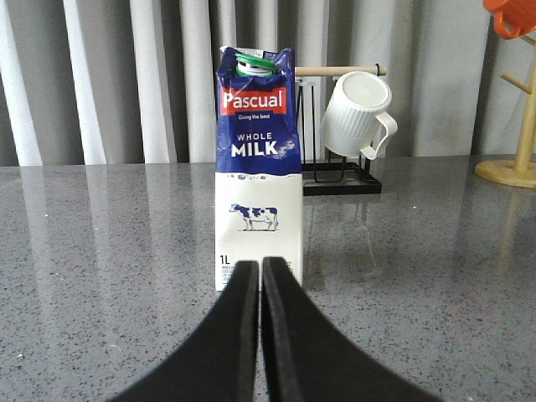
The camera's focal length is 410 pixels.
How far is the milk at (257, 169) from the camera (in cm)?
31.4
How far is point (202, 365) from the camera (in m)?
0.067
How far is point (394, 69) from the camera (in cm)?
77.8
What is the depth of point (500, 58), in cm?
79.4
